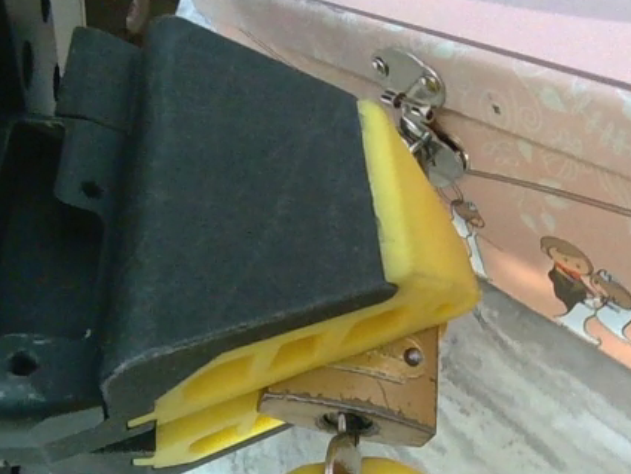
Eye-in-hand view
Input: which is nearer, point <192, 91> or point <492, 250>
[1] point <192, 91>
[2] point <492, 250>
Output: [1] point <192, 91>
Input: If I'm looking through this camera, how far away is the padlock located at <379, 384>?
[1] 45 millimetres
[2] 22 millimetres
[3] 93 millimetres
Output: [3] 93 millimetres
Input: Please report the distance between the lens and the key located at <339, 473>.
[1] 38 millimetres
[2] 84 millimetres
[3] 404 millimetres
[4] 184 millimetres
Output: [2] 84 millimetres
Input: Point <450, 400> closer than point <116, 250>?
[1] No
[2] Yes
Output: [1] No
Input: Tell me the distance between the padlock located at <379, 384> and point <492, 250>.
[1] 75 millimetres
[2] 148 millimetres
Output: [1] 75 millimetres
